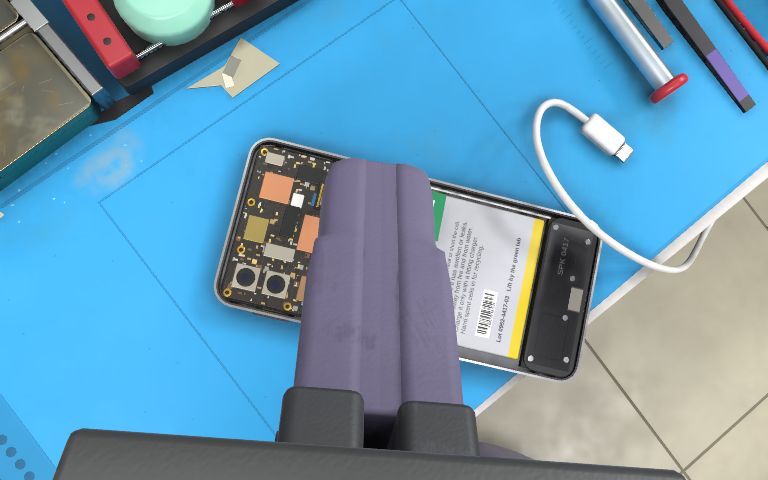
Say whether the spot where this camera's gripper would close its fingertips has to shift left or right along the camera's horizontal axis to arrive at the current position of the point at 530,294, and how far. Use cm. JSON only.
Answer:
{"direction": "right", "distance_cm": 6.8}

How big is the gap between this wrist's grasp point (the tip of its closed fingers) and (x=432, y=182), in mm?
156

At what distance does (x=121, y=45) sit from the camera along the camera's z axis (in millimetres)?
257

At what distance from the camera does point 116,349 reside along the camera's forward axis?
0.267 meters

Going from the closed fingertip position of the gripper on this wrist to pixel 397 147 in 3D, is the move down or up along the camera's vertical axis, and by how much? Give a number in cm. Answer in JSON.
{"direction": "up", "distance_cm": 3.3}

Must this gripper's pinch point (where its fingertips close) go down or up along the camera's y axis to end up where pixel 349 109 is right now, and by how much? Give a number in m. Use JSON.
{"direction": "up", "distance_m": 0.050}

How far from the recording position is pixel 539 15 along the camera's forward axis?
0.308 metres

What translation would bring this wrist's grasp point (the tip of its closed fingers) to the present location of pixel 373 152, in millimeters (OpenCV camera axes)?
(-3, -30, 160)

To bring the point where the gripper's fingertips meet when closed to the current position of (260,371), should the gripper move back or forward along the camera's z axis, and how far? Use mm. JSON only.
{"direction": "forward", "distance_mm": 142}

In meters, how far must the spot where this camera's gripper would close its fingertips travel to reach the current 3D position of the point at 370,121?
0.168

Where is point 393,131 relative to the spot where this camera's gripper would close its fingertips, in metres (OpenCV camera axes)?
(0.006, -0.040, 0.162)

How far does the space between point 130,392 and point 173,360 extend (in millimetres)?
21

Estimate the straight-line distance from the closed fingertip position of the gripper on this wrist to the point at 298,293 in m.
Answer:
0.149

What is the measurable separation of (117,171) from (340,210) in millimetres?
198

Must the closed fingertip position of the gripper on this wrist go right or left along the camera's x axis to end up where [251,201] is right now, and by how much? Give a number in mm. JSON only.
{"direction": "left", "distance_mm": 55}

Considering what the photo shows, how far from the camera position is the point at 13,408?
0.851 ft

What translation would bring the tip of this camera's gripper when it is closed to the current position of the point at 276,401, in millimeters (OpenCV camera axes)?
(-44, 79, 142)

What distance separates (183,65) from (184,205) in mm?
62

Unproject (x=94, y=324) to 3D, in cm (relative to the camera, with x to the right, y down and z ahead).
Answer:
(-12.1, 3.5, 26.7)

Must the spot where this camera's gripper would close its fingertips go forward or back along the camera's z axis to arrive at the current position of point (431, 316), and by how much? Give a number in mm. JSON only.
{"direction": "back", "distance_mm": 33}
